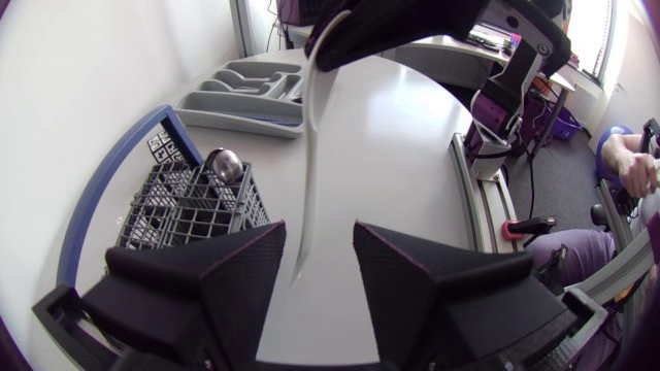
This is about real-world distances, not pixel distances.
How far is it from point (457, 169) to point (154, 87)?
939mm

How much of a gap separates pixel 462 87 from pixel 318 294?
2548 millimetres

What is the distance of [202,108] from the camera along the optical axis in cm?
55.0

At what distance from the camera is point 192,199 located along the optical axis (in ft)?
0.70

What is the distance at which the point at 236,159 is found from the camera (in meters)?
0.23

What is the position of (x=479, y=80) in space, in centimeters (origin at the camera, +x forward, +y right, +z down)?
(190.7, 165.5, -90.9)

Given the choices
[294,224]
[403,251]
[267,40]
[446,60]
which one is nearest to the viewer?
[403,251]

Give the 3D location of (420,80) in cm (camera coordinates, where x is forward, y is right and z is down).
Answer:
(62.7, 30.2, -26.3)

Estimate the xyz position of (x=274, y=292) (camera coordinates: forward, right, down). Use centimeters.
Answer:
(25.9, -5.7, 15.5)

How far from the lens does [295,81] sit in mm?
574

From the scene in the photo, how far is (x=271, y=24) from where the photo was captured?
1294 mm

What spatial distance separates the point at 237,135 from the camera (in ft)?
1.56

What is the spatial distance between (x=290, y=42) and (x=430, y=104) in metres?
1.14

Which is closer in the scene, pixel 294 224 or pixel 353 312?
pixel 353 312

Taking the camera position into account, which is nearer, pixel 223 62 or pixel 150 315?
pixel 150 315

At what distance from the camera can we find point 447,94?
0.58 meters

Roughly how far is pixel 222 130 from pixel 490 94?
0.53 meters

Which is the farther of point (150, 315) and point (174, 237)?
point (174, 237)

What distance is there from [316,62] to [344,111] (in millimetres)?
454

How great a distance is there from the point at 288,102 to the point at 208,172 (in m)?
0.29

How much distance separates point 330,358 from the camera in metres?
0.20

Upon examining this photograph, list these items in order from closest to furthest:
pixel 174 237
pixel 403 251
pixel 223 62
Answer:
pixel 403 251 → pixel 174 237 → pixel 223 62

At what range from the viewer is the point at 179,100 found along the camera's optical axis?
50.2cm
